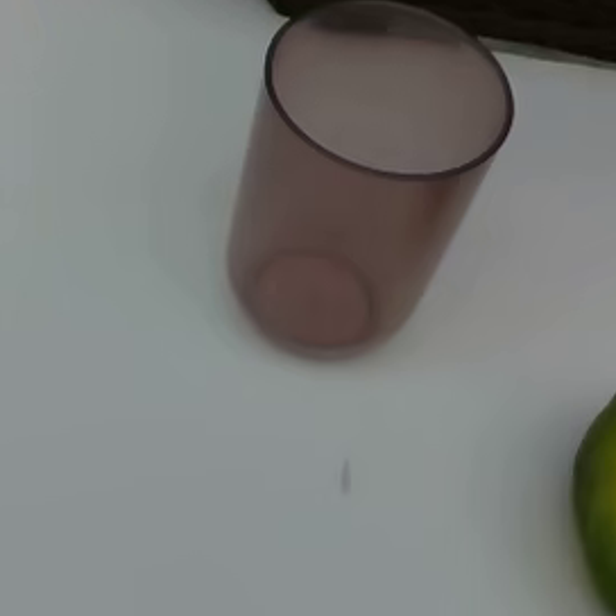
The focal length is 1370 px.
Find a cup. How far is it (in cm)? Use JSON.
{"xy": [361, 170], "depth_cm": 35.1}
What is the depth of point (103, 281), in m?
0.44
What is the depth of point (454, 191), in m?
0.36
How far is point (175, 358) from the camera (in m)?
0.43
